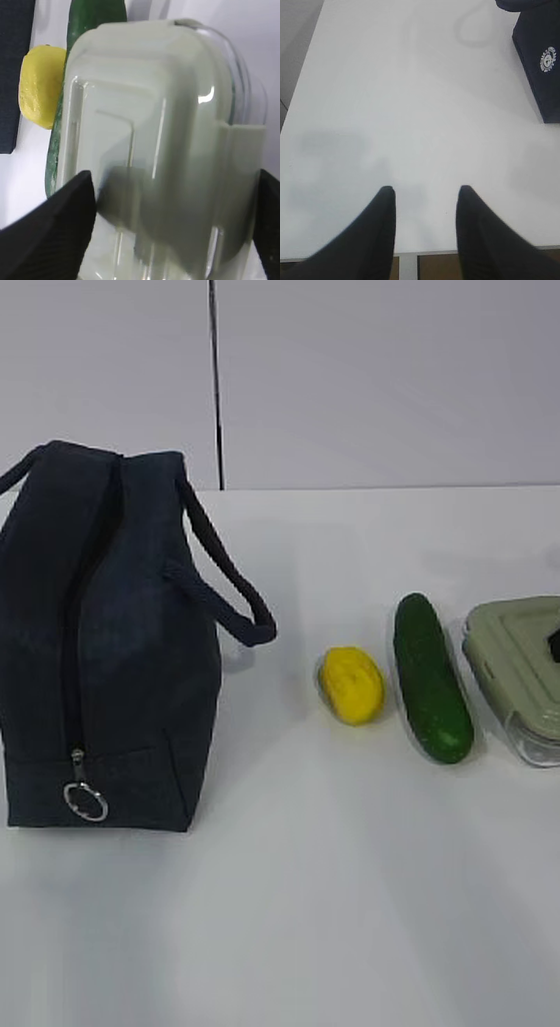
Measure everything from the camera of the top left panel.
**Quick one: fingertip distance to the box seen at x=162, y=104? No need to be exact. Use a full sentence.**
The box seen at x=162, y=104 lies roughly 5 cm from the fingertips.

